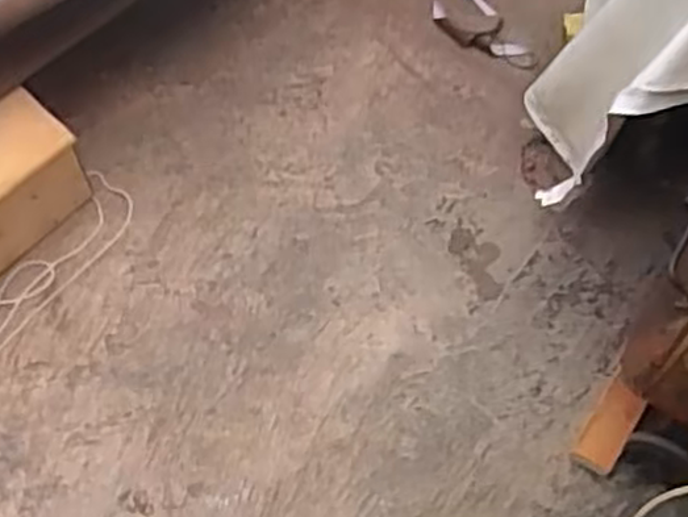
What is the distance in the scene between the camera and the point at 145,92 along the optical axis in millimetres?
1366

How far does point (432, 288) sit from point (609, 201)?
0.946 ft

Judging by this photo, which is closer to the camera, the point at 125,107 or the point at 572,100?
the point at 572,100

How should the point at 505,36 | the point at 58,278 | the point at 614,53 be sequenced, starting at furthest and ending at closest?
the point at 505,36
the point at 58,278
the point at 614,53

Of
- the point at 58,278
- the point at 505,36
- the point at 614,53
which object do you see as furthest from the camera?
the point at 505,36

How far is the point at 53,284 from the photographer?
49.18 inches

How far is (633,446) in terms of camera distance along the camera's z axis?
113.9cm

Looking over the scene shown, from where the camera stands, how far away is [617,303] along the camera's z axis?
125.5 cm

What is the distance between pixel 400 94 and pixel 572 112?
10.85 inches

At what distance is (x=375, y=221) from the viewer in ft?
4.27

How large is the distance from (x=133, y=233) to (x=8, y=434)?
0.32 m

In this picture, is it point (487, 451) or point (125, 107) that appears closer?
point (487, 451)

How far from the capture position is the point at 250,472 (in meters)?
1.16

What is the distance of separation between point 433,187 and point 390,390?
1.002 feet

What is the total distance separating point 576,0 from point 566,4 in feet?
0.06

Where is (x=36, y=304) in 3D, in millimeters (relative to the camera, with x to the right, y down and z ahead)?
(-410, 65, 1237)

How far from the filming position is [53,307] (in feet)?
4.06

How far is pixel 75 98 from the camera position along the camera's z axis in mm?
1345

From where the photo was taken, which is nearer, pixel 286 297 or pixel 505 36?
pixel 286 297

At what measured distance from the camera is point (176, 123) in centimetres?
134.7

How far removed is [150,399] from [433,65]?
0.64 m

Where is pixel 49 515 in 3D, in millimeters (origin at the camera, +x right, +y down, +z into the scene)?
(-368, 321, 1121)

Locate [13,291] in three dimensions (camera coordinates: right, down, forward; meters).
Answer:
(-0.441, 0.047, 1.241)
